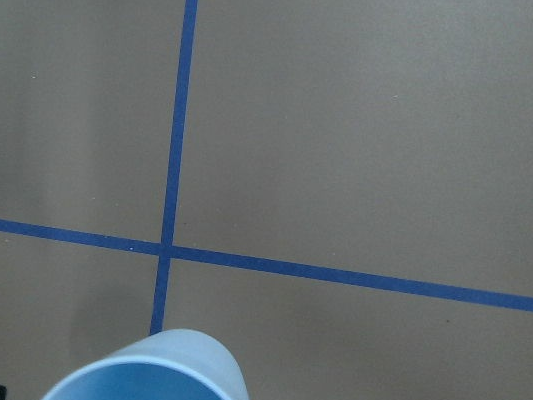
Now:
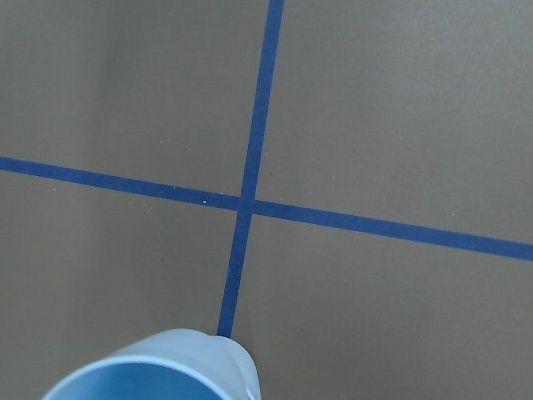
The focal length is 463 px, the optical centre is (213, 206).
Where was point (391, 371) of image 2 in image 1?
[289, 387]
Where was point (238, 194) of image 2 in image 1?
[158, 241]
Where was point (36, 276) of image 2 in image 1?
out of view
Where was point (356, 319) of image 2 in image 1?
[259, 344]
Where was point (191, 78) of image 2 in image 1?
[116, 144]
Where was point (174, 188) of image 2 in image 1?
[106, 237]
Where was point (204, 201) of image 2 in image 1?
[131, 248]
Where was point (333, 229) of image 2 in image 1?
[237, 269]
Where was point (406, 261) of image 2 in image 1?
[298, 294]
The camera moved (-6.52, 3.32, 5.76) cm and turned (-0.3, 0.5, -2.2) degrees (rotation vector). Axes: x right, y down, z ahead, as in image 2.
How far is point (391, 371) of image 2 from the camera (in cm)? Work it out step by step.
Match in image 1: (289, 387)
Lens distortion: small
Corrected for the turn = (289, 387) rotated by (0.3, -0.5, 2.2) degrees = (278, 387)
Parallax in x = 278 - 391 = -113 px
Pixels from centre = 278 - 213 = 65 px
Depth = (focal length * move right - pixels from centre * move ahead) / parallax = (463 * (-6.52) - 65 * 5.76) / (-113) = (-3018.76 - 374.4) / (-113) = -3393.16 / (-113) = 30.0 cm
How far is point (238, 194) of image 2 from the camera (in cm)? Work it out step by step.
Match in image 1: (158, 241)
Lens distortion: small
Corrected for the turn = (158, 241) rotated by (0.3, -0.5, 2.2) degrees = (153, 236)
Parallax in x = 153 - 238 = -85 px
Pixels from centre = 153 - 213 = -60 px
Depth = (focal length * move right - pixels from centre * move ahead) / parallax = (463 * (-6.52) - (-60) * 5.76) / (-85) = (-3018.76 - (-345.6)) / (-85) = -2673.16 / (-85) = 31.4 cm
